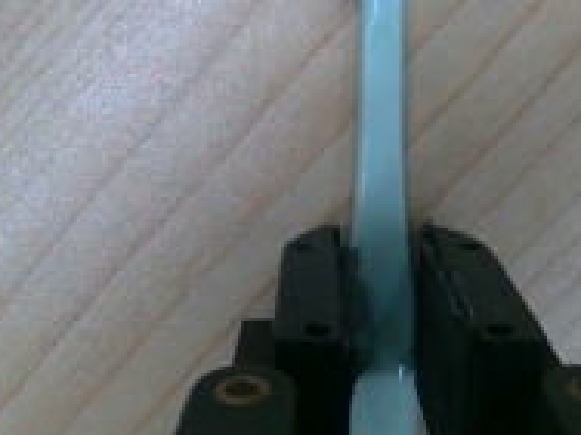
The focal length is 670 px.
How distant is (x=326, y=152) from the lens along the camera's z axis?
0.344ft

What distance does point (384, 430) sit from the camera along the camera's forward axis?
0.096 metres

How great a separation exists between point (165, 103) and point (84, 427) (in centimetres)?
5.9

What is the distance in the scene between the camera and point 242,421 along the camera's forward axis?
6.4 centimetres

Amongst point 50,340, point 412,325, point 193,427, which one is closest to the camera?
point 193,427

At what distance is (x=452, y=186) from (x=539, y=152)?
14mm

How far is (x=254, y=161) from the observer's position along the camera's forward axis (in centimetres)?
10.6

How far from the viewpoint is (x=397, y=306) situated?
92mm

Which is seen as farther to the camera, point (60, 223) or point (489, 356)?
point (60, 223)

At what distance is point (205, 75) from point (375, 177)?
30 millimetres

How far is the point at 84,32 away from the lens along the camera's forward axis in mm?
103

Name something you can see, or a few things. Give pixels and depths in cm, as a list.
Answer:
- pale green toothbrush (384, 137): 10.2 cm

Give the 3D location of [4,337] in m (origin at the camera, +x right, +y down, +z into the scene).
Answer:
(-0.048, 0.021, 0.114)

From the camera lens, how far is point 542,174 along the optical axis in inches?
4.09

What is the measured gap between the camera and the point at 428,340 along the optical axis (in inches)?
3.42

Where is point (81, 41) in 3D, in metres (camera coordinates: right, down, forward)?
(-0.031, -0.026, 0.103)

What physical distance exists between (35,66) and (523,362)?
0.268 feet

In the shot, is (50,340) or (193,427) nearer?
(193,427)
